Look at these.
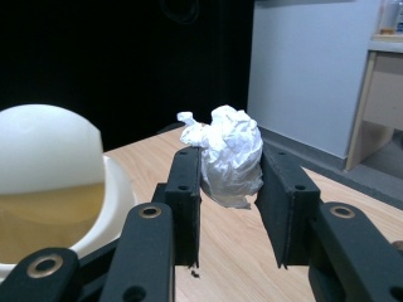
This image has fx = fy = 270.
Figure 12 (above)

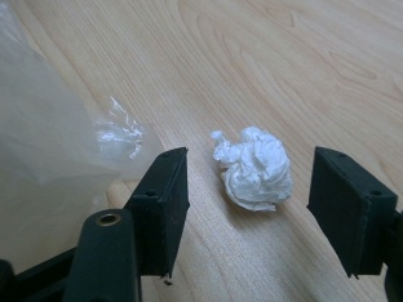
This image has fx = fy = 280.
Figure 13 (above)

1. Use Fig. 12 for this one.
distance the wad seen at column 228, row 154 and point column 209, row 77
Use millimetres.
1445
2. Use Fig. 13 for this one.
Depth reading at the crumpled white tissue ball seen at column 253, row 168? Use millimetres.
117
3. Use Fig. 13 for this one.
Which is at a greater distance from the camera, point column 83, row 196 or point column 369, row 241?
point column 83, row 196
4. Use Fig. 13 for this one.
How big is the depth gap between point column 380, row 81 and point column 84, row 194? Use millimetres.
42
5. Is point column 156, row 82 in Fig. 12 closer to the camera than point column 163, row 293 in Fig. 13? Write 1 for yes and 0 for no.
0
